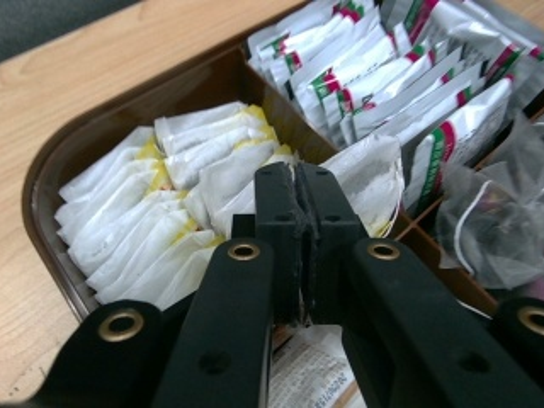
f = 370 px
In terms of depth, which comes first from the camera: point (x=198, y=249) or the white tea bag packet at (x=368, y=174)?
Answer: the white tea bag packet at (x=368, y=174)
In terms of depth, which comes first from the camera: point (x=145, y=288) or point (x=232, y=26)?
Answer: point (x=145, y=288)
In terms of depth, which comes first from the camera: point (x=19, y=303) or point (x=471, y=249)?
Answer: point (x=471, y=249)
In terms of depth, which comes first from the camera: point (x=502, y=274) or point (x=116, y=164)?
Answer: point (x=502, y=274)
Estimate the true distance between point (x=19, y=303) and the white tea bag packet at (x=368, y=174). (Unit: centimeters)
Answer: 18.1 centimeters
